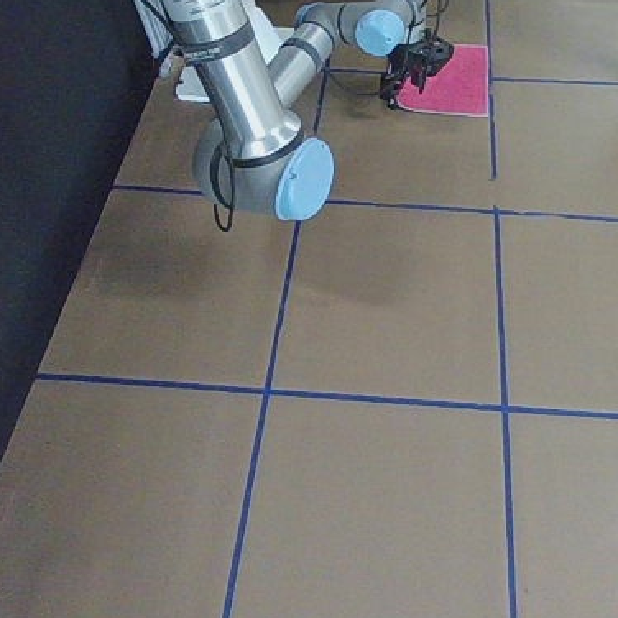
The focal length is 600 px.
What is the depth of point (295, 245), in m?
1.188
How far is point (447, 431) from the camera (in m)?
0.982
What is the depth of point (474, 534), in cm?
89.6
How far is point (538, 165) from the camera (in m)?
1.308
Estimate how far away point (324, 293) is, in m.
1.125
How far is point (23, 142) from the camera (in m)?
1.097
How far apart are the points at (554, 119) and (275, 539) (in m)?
1.028
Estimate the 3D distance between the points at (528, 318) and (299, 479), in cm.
48.0
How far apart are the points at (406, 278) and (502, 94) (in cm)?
54.9
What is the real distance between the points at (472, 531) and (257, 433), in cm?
36.7
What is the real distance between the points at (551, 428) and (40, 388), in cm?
85.8
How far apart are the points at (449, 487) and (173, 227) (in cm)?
71.7
